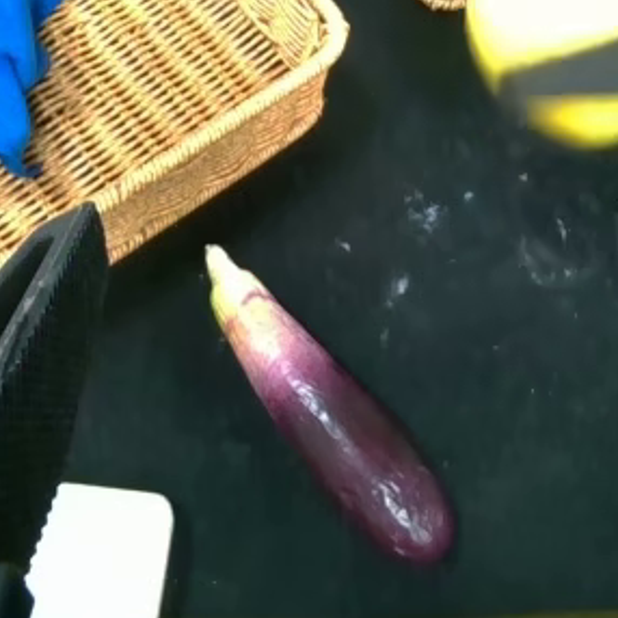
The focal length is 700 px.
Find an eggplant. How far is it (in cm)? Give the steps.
Location: (331, 418)
Endpoints: (205, 261), (442, 556)
Apparent size = √((442 - 205)² + (556 - 261)²) = 378 px
Real size ≈ 17.1 cm
Distance = focal length × real size / apparent size = 700 × 17.1 / 378 = 31.7 cm
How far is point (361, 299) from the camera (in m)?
0.360
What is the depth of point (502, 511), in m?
0.331
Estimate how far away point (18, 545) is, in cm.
8.7
